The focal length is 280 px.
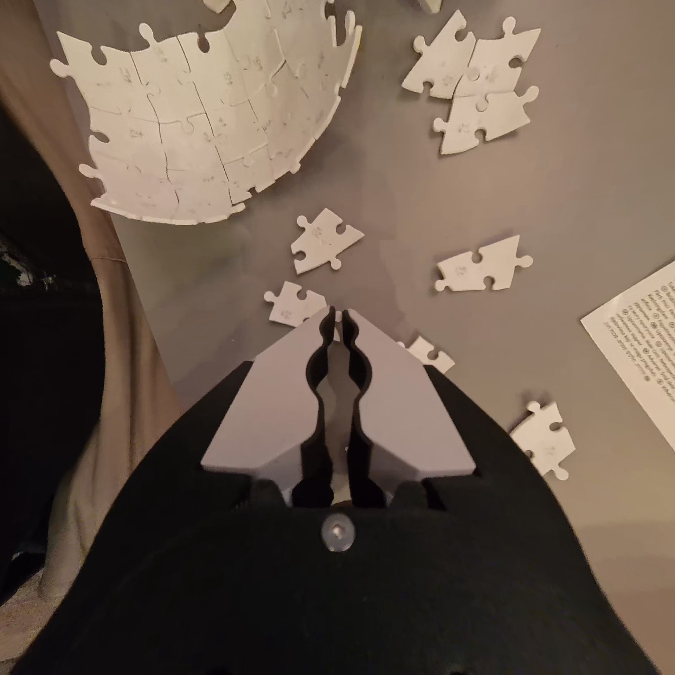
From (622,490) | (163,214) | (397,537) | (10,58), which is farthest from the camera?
(10,58)

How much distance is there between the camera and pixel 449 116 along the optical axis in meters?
0.144

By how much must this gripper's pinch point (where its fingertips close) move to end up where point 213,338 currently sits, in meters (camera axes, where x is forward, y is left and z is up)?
(0.014, 0.073, -0.015)

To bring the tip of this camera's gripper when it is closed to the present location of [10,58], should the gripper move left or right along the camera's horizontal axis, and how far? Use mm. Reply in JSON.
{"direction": "left", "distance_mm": 214}

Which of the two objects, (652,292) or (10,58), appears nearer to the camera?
(652,292)

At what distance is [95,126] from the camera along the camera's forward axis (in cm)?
13.3

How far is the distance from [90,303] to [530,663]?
243 mm

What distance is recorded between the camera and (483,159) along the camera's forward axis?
5.63 inches

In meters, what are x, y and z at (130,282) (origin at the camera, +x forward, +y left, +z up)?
(0.194, 0.142, 0.037)

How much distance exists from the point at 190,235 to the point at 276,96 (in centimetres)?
8.6

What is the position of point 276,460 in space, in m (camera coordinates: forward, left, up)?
(0.065, 0.014, -0.028)

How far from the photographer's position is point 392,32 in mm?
144

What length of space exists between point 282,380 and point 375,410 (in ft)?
0.098

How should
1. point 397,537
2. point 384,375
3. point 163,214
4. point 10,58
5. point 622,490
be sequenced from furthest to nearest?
point 10,58
point 622,490
point 163,214
point 384,375
point 397,537

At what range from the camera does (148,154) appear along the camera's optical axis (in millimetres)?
145

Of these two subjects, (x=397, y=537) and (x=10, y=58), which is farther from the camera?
(x=10, y=58)

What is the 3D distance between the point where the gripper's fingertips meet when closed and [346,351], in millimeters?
23

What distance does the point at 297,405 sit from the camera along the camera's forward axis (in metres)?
0.079

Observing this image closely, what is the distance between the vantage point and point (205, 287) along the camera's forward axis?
165mm

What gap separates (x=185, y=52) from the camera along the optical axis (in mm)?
141

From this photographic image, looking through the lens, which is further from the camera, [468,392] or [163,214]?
[468,392]

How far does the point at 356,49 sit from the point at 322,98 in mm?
27

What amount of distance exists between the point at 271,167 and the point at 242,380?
11.8 cm

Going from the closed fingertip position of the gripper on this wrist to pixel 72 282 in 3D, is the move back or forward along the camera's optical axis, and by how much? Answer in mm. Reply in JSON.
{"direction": "forward", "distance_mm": 20}

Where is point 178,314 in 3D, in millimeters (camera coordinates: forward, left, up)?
(168, 94, 14)

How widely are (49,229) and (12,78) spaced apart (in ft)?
0.372

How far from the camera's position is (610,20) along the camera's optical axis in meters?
0.132
